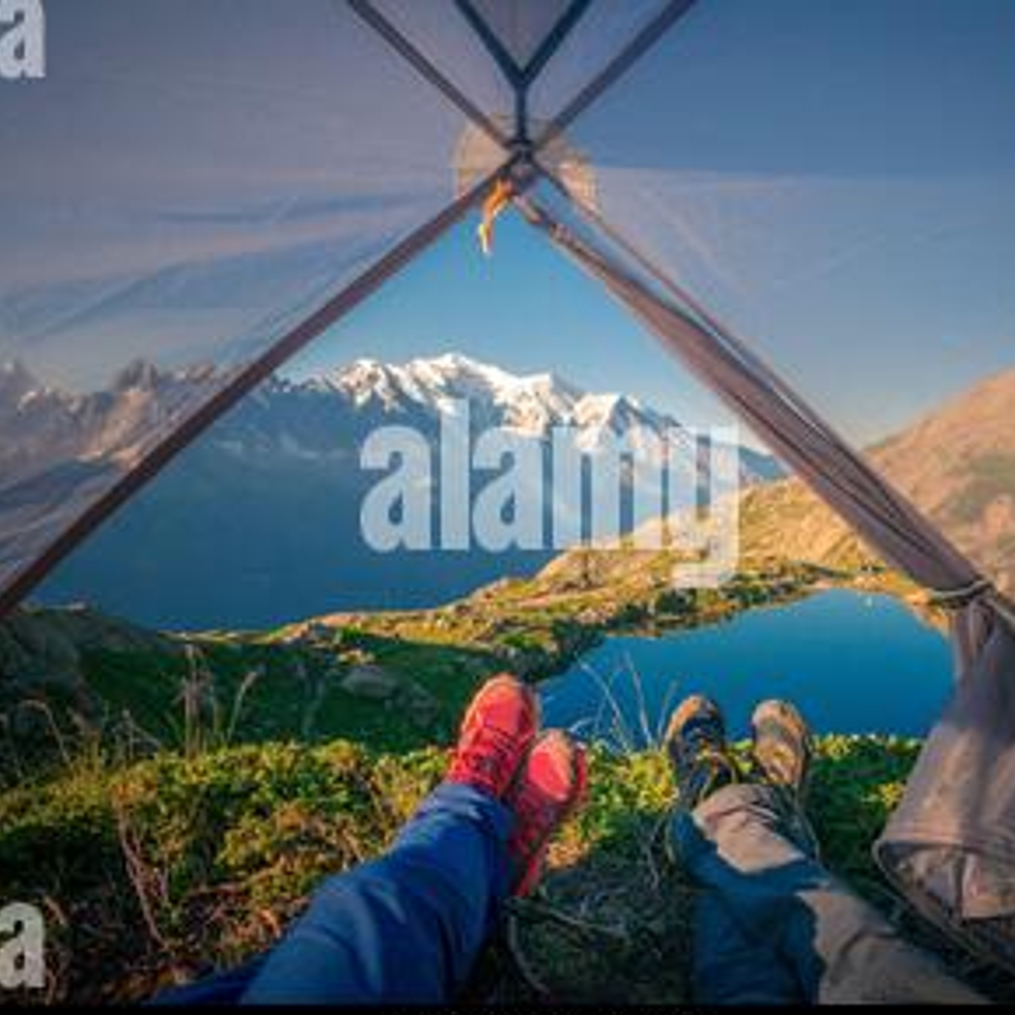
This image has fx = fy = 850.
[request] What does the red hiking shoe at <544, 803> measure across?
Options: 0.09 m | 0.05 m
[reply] 0.09 m
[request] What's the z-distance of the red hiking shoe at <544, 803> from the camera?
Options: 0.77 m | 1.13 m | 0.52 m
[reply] 1.13 m
